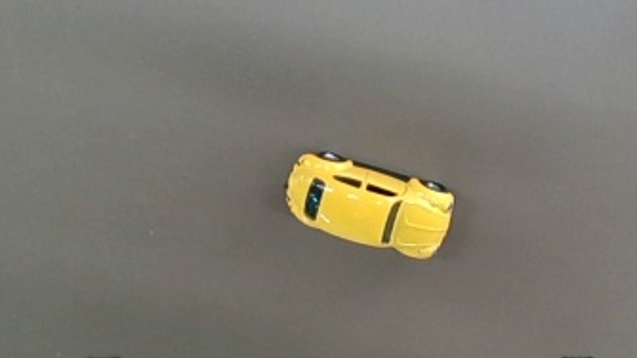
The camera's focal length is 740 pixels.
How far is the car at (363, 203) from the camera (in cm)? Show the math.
Physical size ≈ 10.4 cm
Endpoints: (289, 182), (448, 227)
Size in the image = √((448 - 289)² + (227 - 182)²) = 165 px
Distance from the camera = focal length × physical size / size in the image = 740 × 10.4 / 165 = 46.6 cm
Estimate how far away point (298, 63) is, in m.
0.47
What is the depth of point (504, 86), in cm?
47.0
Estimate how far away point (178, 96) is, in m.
0.48
